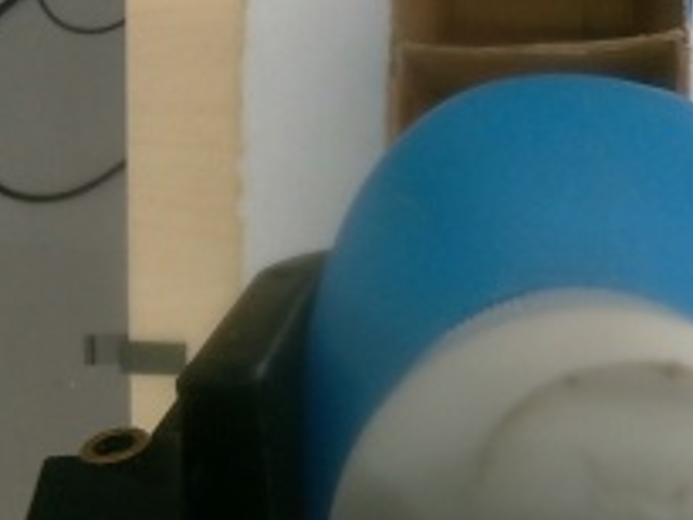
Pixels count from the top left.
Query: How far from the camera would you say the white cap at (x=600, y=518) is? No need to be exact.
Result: 2 in
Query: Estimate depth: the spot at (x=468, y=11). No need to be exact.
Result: 16 in
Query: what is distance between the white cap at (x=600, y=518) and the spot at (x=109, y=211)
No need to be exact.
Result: 48 in
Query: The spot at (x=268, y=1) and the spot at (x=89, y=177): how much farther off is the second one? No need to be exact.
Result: 30 in
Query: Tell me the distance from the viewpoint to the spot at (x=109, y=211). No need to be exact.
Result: 47 in
